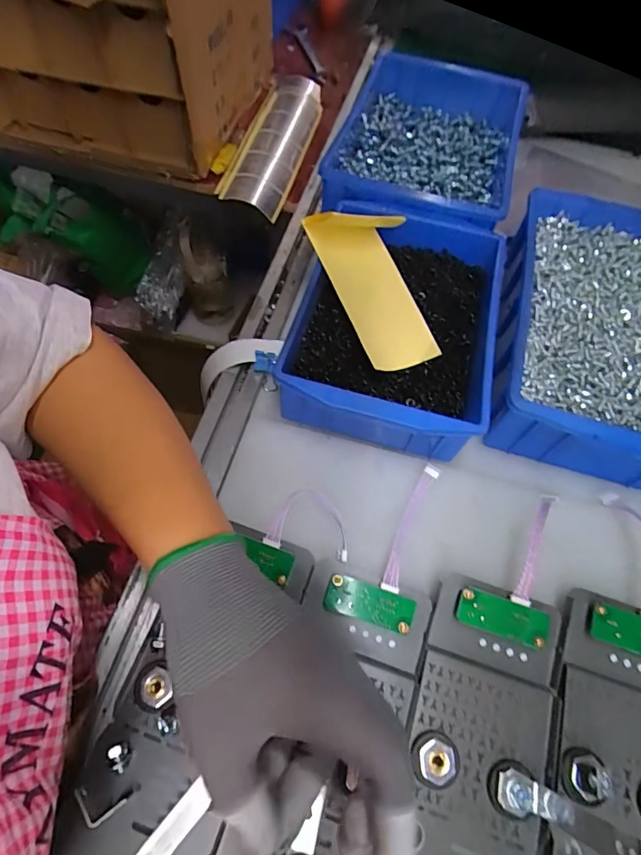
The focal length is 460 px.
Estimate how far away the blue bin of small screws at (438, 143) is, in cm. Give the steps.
Opposite edges: (320, 165), (510, 195)
Actual size ≈ 22.5 cm
Apparent size = √((510 − 320)² + (195 − 165)²) = 192 px
Depth = focal length × actual size ÷ apparent size = 460 × 22.5 ÷ 192 = 53.9 cm
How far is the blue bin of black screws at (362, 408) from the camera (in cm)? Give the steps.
Opposite edges: (411, 215), (411, 454)
Actual size ≈ 22.5 cm
Apparent size = 454 − 215 = 239 px
Depth = focal length × actual size ÷ apparent size = 460 × 22.5 ÷ 239 = 43.3 cm
